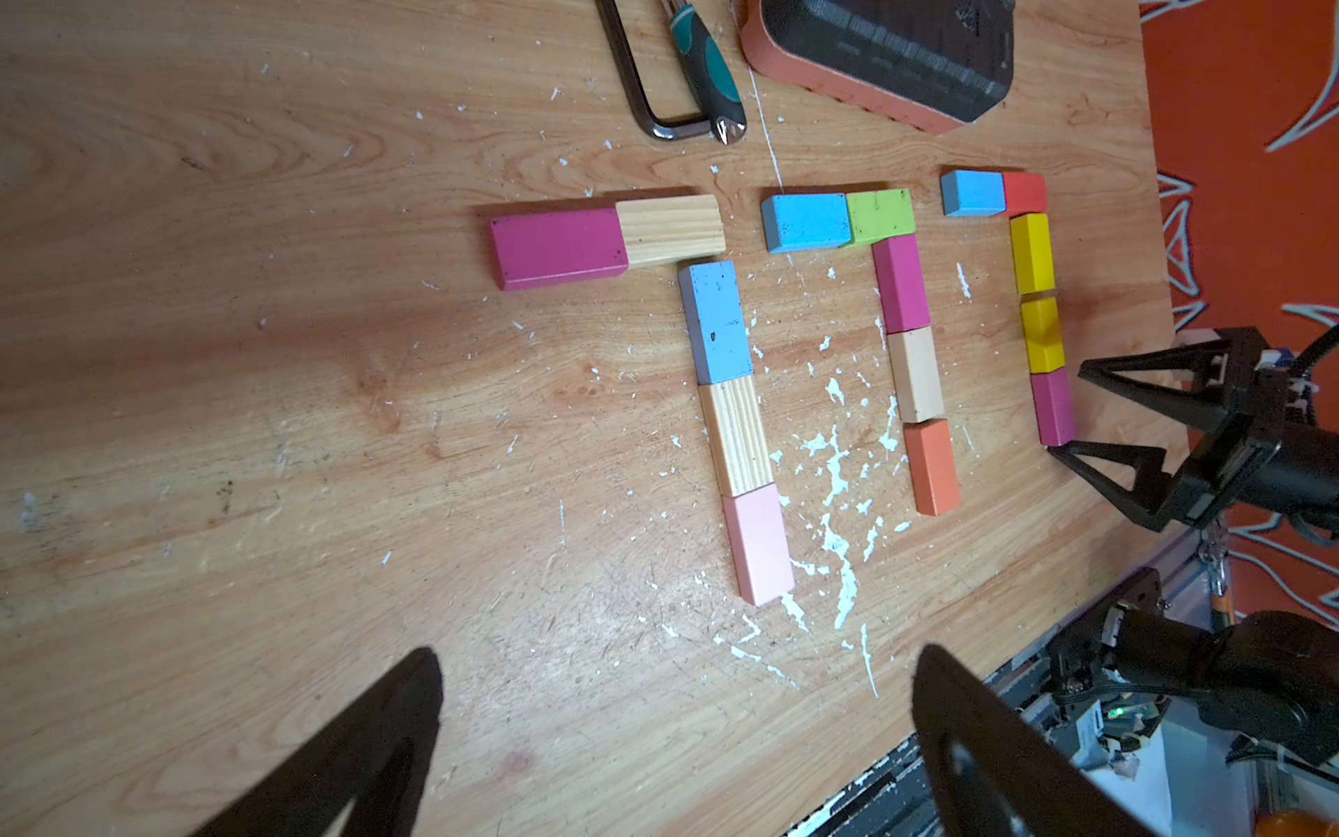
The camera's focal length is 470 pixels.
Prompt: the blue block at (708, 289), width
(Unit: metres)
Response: Maybe 0.031 m.

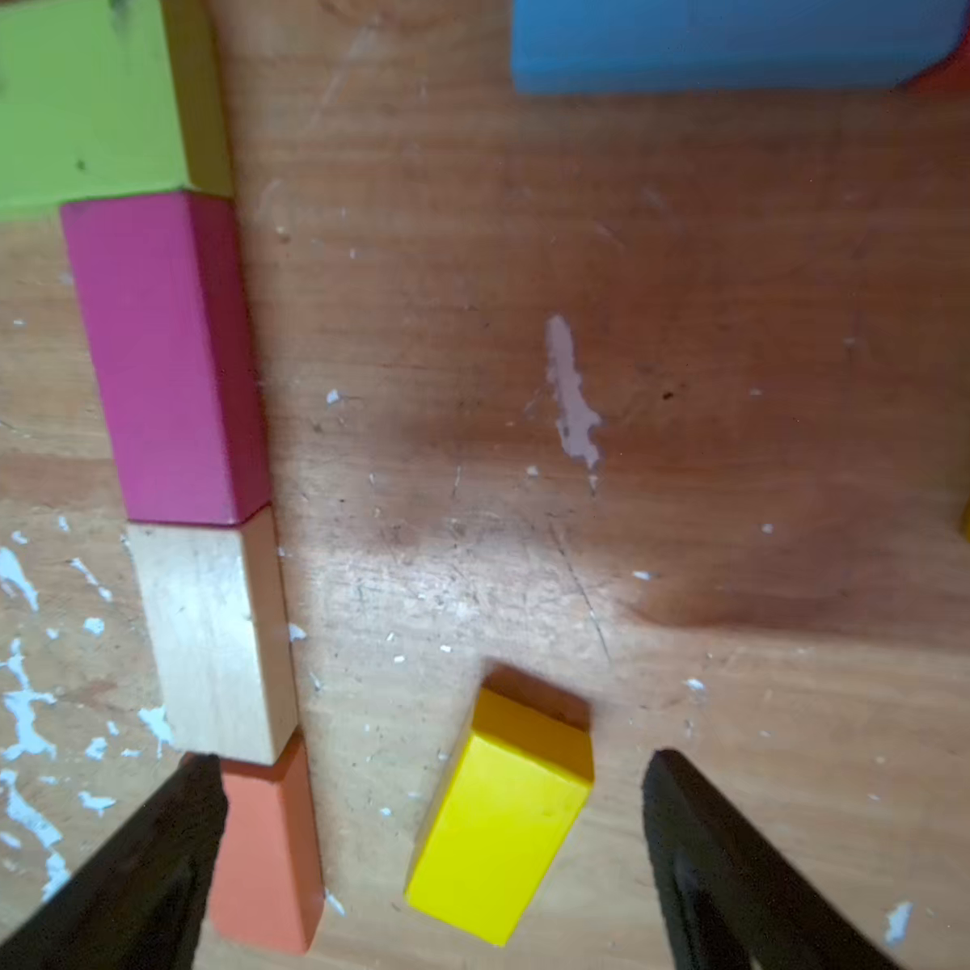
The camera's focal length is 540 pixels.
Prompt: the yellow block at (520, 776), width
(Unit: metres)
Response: Maybe 0.029 m.

